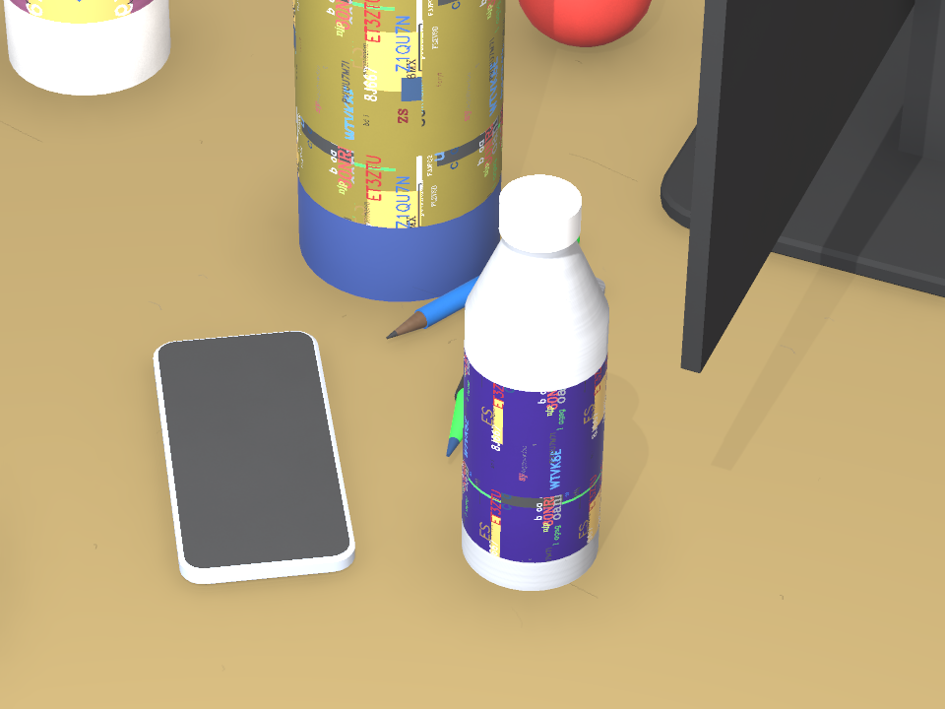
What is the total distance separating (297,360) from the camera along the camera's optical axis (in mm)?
1437

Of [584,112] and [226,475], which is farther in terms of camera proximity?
[584,112]

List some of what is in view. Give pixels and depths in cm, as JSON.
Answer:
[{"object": "phone", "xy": [251, 458], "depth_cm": 138.9}]

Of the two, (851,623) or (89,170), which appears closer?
(851,623)

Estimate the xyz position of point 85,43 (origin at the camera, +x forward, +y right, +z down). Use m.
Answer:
(1.575, -0.176, -0.141)

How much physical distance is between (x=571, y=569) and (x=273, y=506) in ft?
0.40

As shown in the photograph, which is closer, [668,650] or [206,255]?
[668,650]

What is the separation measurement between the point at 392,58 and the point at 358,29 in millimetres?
18

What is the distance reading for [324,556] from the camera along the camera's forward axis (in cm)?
134.6

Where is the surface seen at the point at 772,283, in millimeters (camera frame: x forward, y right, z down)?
(1493, 129, -31)

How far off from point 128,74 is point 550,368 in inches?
15.57

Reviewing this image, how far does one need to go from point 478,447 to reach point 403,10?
0.19 meters

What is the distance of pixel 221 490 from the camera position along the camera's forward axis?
1374mm

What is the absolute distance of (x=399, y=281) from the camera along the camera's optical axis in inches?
57.99

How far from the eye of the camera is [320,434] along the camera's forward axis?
140.1 cm

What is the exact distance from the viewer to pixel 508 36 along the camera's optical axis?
1634 millimetres

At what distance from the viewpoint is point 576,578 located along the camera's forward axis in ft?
4.43

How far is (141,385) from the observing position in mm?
1436
